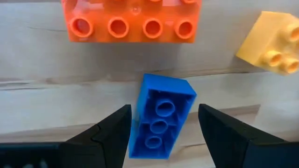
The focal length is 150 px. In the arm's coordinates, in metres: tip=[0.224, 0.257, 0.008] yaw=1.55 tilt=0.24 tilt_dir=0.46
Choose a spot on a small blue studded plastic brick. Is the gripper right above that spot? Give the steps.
Small blue studded plastic brick: pixel (161, 117)
Going straight down, the gripper lands at: (166, 110)
Gap right in the picture ~ -0.005 m
Gap up in the picture ~ 0.001 m
Picture right, in the arm's axes = (cos(yaw), sin(yaw)) = (cos(1.55), sin(1.55)) = (0.021, 1.000)
Picture up, in the arm's axes = (-sin(yaw), cos(yaw)) = (-1.000, 0.021)
Move = gap right * picture right + gap up * picture up = -0.005 * (0.021, 1.000) + 0.001 * (-1.000, 0.021) = (-0.001, -0.005) m
Target = tip + move = (0.224, 0.257) + (-0.001, -0.005) = (0.223, 0.252) m
Length of the move = sqrt((-0.001)**2 + (-0.005)**2) = 0.005 m
Lined up (within 0.02 m)? 0.005 < 0.02, so yes
